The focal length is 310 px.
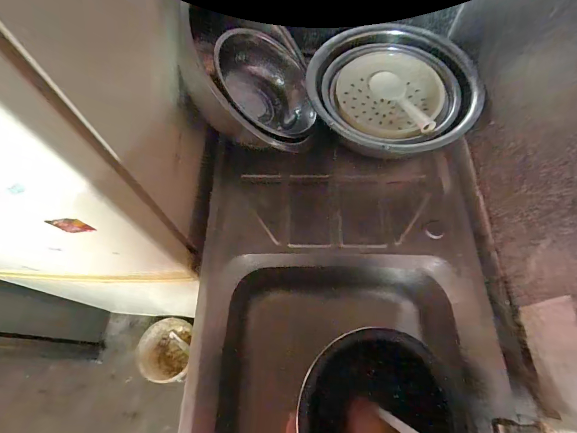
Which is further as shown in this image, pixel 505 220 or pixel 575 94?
pixel 505 220

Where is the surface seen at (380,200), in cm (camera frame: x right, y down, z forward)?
(19.1, -3.2, 65.0)

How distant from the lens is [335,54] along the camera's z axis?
66.4 cm

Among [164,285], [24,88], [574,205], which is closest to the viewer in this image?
[24,88]

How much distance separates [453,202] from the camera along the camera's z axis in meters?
0.608

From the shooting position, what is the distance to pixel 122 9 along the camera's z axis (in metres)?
0.438

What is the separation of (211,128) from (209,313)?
0.343 metres

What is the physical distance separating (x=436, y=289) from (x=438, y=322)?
0.189 ft

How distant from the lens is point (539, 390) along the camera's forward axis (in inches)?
18.18

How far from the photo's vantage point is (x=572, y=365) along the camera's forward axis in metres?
0.402

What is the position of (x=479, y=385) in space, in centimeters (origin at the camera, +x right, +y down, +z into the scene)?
(30.2, 26.8, 49.6)

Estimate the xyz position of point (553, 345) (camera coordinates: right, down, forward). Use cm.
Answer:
(36.8, 17.8, 43.5)

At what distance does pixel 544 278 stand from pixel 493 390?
18.9cm

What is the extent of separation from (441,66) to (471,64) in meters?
0.056

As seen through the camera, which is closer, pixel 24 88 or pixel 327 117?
pixel 24 88

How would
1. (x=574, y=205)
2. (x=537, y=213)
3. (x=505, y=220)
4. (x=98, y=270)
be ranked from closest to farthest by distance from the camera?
(x=574, y=205)
(x=537, y=213)
(x=505, y=220)
(x=98, y=270)

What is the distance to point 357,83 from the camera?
0.709 m

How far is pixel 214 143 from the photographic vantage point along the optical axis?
61.1 centimetres

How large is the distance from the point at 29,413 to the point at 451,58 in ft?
5.798

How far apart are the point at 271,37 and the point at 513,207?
1.847ft

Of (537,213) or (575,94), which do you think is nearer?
(575,94)

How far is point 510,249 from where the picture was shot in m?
0.524

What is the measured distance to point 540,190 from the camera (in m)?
0.464
